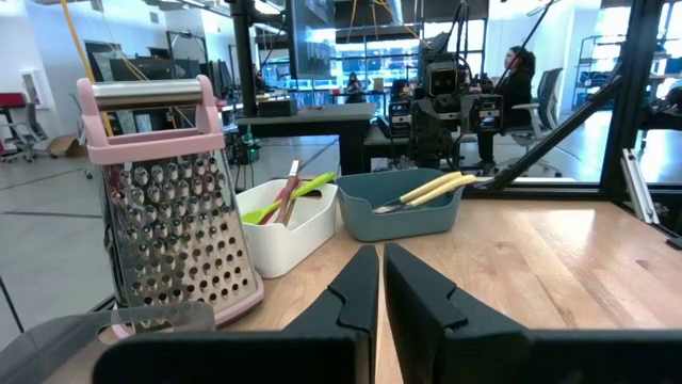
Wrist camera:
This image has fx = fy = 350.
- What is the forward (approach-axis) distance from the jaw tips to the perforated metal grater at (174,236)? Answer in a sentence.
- Looking down the gripper's axis, the fingertips are behind the perforated metal grater at (174,236) by 19.2 centimetres.
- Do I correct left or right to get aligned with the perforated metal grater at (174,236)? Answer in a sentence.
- To center on the perforated metal grater at (174,236), the arm must translate left.
